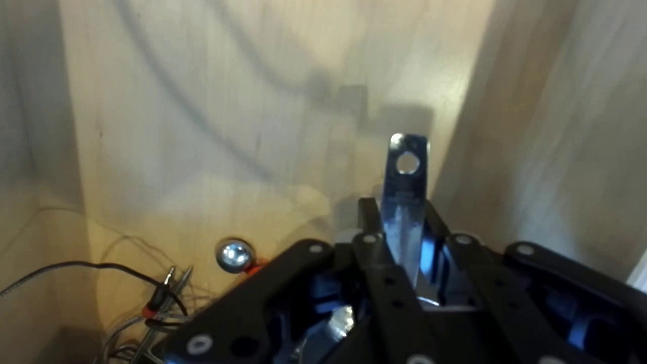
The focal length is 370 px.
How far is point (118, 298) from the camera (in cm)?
23.7
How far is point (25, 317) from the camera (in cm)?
20.5
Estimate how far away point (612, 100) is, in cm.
13.0
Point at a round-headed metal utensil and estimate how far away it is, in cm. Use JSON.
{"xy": [235, 255], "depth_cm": 21.7}
